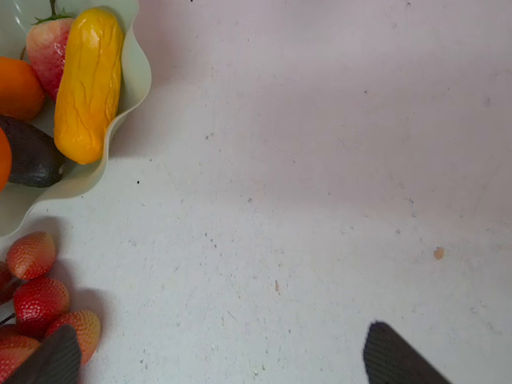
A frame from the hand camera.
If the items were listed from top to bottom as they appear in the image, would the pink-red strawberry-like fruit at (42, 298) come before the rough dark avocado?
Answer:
no
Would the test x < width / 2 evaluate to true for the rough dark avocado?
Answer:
yes
